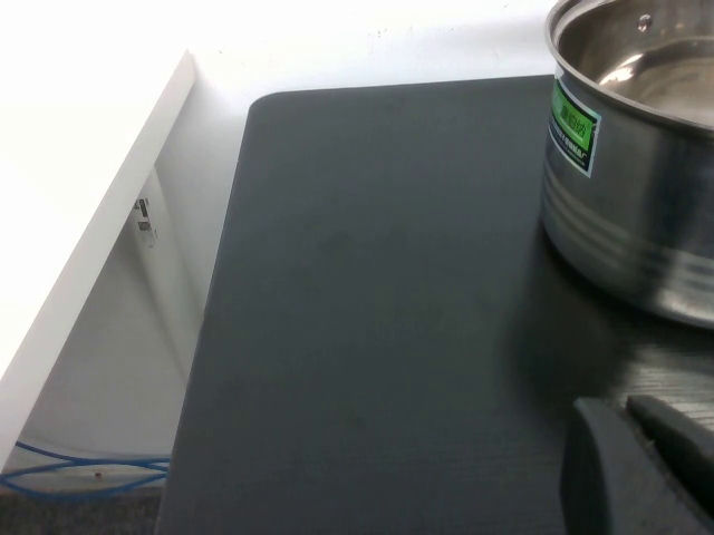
How far back from the lens is the spot at column 658, row 429?
A: 9.7 centimeters
B: 4.7 centimeters
A
How far back from the lens is the spot at column 311, row 56?
A: 67.6 centimeters
B: 95.9 centimeters
C: 47.6 centimeters
A
How far back from the lens is the spot at column 152, row 443?
A: 103.6 centimeters
B: 180.3 centimeters
A
How far back from the lens is the spot at column 308, row 461?
A: 53.1 centimeters
B: 14.2 centimeters
C: 34.2 centimeters
D: 22.1 centimeters
C
